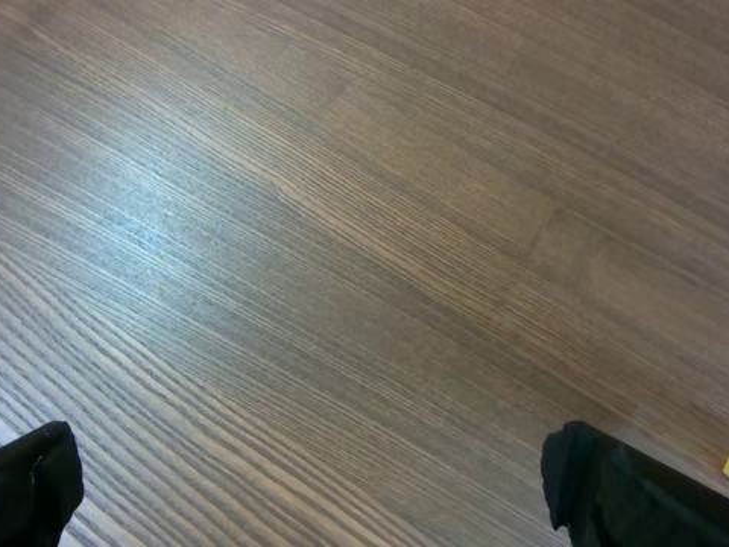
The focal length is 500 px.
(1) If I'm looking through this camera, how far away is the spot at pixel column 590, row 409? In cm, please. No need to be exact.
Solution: around 31 cm
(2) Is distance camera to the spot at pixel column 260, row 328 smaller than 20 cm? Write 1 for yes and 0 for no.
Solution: 0
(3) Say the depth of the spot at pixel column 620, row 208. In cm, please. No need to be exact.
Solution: around 35 cm
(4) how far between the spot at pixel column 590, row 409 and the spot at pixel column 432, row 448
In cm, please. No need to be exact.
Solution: around 10 cm
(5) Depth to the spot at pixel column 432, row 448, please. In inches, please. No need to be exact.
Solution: around 11 in
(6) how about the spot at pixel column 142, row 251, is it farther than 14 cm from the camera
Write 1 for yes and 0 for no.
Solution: 1
